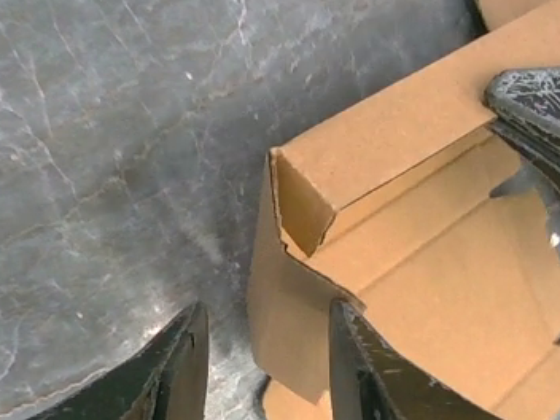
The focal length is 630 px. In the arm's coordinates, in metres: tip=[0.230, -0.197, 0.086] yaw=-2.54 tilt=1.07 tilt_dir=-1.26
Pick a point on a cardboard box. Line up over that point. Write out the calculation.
Cardboard box: at (381, 218)
Spot straight below the gripper: (168, 322)
Offset right in the image ~ 0.087 m
Offset up in the image ~ 0.041 m
Image right, in the arm's axes = (cos(yaw), sin(yaw)) = (cos(-2.54), sin(-2.54)) = (-0.824, -0.566)
Image up, in the arm's axes = (-sin(yaw), cos(yaw)) = (0.566, -0.824)
Move = offset right * image right + offset up * image up = 0.087 * (-0.824, -0.566) + 0.041 * (0.566, -0.824) = (-0.048, -0.083) m
Goal = tip + move = (0.230, -0.197) + (-0.048, -0.083) = (0.182, -0.280) m
Distance to move = sqrt((-0.048)**2 + (-0.083)**2) = 0.096 m
Already lined up (within 0.02 m)? 0.096 >= 0.02, so no
